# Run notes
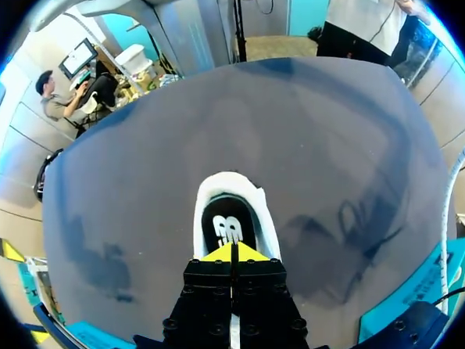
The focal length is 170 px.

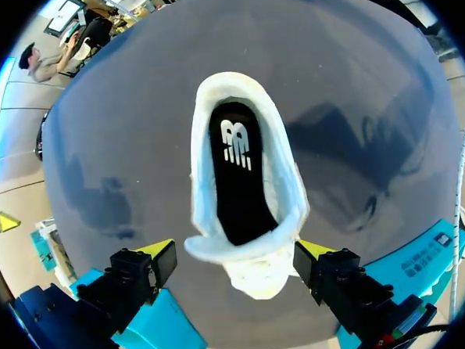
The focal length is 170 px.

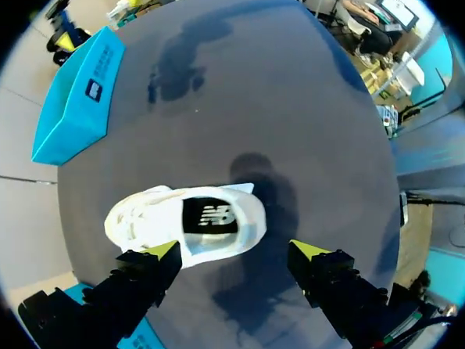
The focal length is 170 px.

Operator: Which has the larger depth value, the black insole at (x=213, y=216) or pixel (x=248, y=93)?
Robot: Pixel (x=248, y=93).
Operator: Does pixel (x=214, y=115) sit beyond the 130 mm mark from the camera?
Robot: Yes.
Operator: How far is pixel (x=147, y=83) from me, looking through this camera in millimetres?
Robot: Approximately 315 mm.
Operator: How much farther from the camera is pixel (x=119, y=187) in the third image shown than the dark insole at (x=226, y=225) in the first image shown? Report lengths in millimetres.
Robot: 115 mm.
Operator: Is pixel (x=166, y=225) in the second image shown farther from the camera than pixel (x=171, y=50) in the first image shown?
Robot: No.
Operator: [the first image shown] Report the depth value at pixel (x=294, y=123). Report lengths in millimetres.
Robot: Approximately 289 mm.
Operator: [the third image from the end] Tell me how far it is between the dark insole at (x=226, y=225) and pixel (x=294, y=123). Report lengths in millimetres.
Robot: Approximately 228 mm.
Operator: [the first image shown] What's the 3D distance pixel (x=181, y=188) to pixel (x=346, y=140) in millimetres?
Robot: Approximately 327 mm.
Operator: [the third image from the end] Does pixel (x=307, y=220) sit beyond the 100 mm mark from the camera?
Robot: Yes.
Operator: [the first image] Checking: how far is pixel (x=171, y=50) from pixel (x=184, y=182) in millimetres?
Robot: Approximately 646 mm.
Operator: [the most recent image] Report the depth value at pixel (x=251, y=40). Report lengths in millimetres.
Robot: Approximately 301 mm.
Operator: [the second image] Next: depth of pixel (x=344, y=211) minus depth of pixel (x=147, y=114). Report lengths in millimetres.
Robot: Approximately -33 mm.
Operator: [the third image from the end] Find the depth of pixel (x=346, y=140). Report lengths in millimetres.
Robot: Approximately 265 mm.
